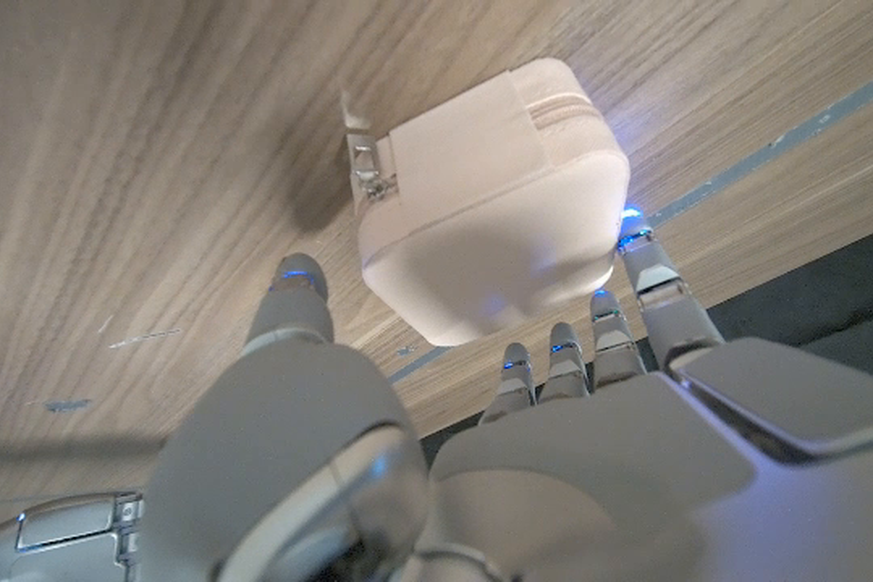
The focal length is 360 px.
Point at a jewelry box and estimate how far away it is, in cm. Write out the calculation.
Pixel: (492, 204)
Opposite edges: (358, 226), (628, 180)
Span in the image = √((628 − 358)² + (226 − 180)²) = 274 px
Physical span ≈ 8.8 cm
Distance from the camera = focal length × physical span ÷ span in the image = 360 × 8.8 ÷ 274 = 11.6 cm
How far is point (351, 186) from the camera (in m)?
0.151
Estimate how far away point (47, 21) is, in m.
0.088
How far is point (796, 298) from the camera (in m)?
0.444
